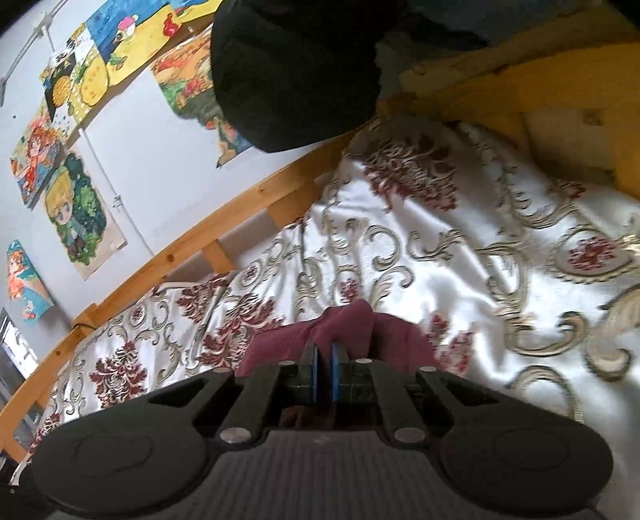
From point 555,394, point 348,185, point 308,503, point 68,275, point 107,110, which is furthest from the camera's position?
point 68,275

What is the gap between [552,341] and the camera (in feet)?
0.411

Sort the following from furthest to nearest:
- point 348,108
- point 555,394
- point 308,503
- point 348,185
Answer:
point 348,185 > point 348,108 > point 555,394 > point 308,503

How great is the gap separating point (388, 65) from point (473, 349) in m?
0.383

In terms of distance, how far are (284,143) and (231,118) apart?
0.304 feet

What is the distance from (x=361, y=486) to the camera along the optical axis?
0.043 meters

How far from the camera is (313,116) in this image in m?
0.345

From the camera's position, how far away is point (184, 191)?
2.205ft

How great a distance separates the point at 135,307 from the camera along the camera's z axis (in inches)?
25.85

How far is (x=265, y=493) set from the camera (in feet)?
0.133

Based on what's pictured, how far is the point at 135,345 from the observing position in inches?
22.77

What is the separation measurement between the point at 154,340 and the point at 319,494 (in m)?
0.686

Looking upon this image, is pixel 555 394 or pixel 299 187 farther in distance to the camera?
pixel 299 187

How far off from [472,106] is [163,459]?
456 mm

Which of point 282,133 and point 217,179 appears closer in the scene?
point 282,133

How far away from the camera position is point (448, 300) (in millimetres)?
237

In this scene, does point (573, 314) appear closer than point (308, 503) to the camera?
No

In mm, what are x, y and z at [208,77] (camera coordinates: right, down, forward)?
(-278, -486, 555)

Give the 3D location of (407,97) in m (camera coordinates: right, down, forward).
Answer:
(0.174, -0.380, 0.518)

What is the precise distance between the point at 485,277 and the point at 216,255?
59.8cm

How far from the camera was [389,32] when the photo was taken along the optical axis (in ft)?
0.852

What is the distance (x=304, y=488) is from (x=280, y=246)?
0.551 metres

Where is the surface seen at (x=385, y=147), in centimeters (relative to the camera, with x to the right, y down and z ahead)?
(9.4, -20.3, 42.0)
